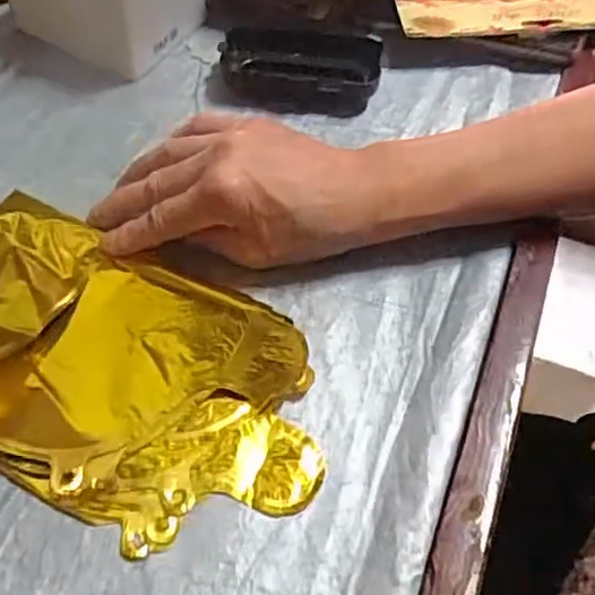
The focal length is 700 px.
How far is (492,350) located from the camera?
1.165 ft

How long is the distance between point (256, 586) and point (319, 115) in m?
0.288

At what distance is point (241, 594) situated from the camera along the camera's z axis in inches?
11.79

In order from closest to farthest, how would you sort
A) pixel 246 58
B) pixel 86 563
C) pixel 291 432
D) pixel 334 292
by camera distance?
pixel 86 563 < pixel 291 432 < pixel 334 292 < pixel 246 58

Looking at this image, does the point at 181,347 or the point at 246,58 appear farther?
the point at 246,58

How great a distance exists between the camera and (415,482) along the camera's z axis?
12.52 inches

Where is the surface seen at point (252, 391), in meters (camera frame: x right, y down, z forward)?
(-0.022, 0.045, 0.342)

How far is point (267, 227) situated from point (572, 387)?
789 mm

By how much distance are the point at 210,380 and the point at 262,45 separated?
25.3 cm

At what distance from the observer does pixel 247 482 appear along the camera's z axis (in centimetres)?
32.6

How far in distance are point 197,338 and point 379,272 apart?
0.355 ft

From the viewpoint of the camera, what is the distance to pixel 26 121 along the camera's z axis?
0.451 m

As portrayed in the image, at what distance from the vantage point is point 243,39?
0.472 metres

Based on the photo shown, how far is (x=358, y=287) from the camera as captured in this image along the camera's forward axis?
15.20 inches

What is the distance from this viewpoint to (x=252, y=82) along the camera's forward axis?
451 millimetres

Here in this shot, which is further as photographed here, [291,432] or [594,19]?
[594,19]

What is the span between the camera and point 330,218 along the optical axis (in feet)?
1.174

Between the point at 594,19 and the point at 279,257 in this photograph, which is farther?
the point at 594,19

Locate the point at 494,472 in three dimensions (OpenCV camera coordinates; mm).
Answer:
(85, 75, 319)

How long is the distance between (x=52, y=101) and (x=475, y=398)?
33.5cm

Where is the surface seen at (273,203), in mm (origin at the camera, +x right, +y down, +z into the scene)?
(-12, -48, 349)

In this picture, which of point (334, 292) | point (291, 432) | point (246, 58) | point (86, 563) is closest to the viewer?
point (86, 563)

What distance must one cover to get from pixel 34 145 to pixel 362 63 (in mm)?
230
